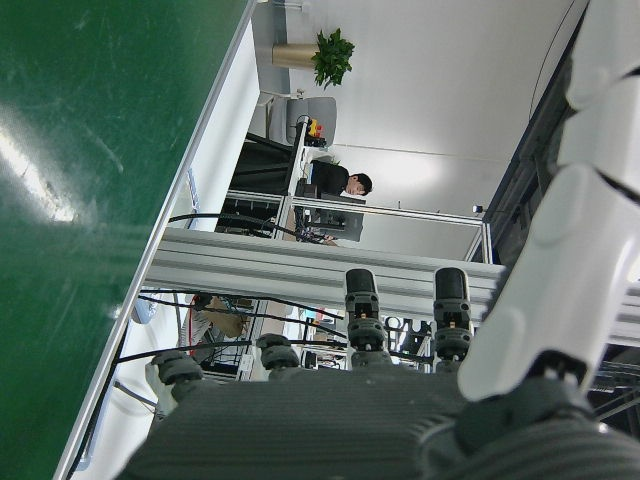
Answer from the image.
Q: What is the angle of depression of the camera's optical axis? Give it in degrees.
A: ~4°
